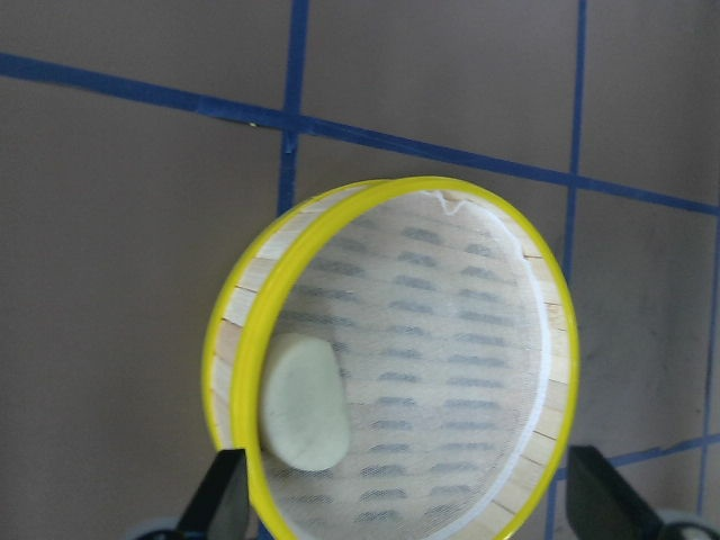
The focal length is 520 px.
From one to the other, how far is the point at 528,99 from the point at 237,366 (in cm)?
29.0

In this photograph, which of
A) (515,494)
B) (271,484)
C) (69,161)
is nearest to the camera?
(69,161)

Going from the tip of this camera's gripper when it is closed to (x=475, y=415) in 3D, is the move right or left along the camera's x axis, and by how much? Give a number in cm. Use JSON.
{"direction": "right", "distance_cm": 6.0}

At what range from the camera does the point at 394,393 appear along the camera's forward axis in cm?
30.7

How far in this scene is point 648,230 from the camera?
1.544 ft

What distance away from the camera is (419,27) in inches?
13.01

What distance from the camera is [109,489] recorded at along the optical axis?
0.25 m

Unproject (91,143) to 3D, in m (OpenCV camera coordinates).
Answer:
(-0.126, -0.058, 0.240)

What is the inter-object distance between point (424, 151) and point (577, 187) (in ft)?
0.51

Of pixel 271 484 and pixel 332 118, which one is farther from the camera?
pixel 332 118

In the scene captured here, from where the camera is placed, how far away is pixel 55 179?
233mm

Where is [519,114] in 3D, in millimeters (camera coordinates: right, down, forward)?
(112, -113, 379)

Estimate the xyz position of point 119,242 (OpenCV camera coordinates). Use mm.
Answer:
(-117, -13, 248)

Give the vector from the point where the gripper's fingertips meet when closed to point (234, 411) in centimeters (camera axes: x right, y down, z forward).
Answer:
(-6.7, 0.2, 6.1)

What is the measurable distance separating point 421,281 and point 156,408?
0.521 ft

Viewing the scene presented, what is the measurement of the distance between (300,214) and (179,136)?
7.1cm

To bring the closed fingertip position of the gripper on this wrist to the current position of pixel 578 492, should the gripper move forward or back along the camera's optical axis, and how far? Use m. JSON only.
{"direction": "back", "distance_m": 0.023}

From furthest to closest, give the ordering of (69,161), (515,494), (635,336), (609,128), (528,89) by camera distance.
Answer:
(635,336) → (609,128) → (528,89) → (515,494) → (69,161)

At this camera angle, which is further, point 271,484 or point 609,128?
point 609,128

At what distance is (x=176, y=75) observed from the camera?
257 millimetres

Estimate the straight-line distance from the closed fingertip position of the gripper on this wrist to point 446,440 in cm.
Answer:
17.9

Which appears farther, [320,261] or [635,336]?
[635,336]

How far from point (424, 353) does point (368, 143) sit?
0.434 ft

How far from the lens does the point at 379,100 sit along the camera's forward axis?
31.9 centimetres

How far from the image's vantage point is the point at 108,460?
0.25 metres

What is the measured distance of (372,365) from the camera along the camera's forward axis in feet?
0.98

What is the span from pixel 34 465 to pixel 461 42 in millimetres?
343
